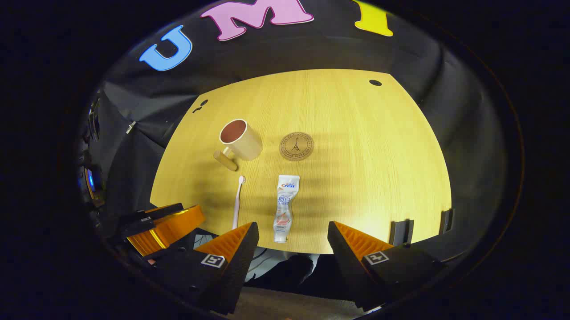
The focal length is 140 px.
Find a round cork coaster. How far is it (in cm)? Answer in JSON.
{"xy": [297, 145], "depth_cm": 36.9}
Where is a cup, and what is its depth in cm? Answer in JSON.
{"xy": [240, 139], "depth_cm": 29.9}
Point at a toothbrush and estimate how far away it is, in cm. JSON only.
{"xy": [242, 178], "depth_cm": 35.3}
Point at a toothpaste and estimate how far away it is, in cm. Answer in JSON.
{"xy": [287, 183], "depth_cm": 30.9}
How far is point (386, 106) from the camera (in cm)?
35.5
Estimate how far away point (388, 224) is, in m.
0.224
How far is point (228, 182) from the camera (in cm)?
37.3
